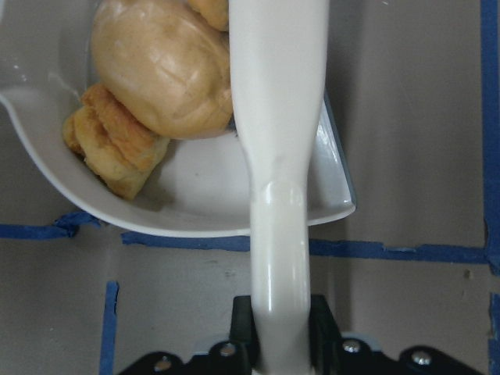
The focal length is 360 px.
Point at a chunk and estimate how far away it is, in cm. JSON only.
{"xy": [113, 144], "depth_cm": 21.0}
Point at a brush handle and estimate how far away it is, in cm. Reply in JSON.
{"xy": [277, 156], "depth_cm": 14.5}
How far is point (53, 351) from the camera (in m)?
0.25
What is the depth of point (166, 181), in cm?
24.4
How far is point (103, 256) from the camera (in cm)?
24.6
